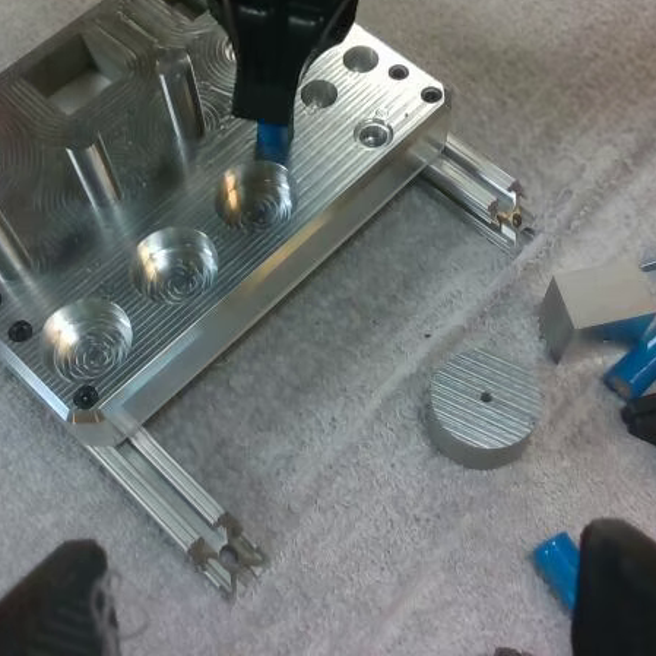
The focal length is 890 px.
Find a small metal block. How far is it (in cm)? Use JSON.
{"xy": [601, 301], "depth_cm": 40.9}
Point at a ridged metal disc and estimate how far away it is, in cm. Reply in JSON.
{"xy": [484, 415], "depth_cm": 39.7}
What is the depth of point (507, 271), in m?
0.46
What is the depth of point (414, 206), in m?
0.48
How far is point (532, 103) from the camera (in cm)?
51.1
